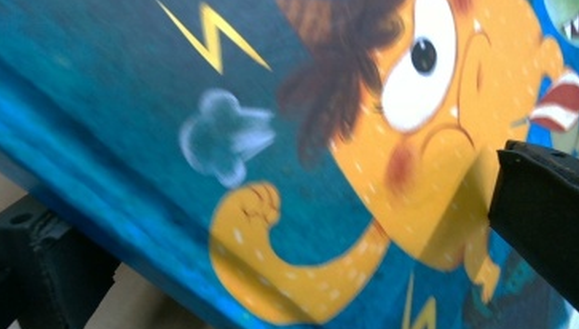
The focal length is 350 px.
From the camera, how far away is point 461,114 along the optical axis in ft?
0.306

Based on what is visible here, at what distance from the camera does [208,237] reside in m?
0.065

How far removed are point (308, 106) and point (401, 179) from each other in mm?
30

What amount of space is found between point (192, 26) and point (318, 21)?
0.027 meters

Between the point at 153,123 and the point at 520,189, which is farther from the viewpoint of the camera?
the point at 520,189

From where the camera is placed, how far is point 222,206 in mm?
66

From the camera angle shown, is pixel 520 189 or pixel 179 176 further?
pixel 520 189

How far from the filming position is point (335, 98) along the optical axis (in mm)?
76

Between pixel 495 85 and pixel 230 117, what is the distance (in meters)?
0.081

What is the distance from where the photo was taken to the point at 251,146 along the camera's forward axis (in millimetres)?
68

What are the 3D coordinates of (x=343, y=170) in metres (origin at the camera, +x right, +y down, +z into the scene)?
(0.012, 0.001, 0.077)

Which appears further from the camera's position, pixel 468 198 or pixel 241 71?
pixel 468 198

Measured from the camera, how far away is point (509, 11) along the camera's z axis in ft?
0.344

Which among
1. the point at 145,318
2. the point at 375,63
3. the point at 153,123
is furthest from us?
the point at 145,318

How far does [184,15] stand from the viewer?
63 millimetres

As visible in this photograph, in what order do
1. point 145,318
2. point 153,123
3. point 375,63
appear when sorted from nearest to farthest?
1. point 153,123
2. point 375,63
3. point 145,318

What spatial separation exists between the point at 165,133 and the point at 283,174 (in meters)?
0.024

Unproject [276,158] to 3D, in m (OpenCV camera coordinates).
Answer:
(-0.003, -0.001, 0.070)

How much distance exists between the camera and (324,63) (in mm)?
75

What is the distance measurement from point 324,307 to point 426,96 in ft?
0.187

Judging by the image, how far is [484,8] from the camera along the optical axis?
0.320 feet

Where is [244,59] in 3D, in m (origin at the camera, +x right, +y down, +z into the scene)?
(-0.009, -0.020, 0.067)

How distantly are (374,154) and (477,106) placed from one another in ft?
0.129
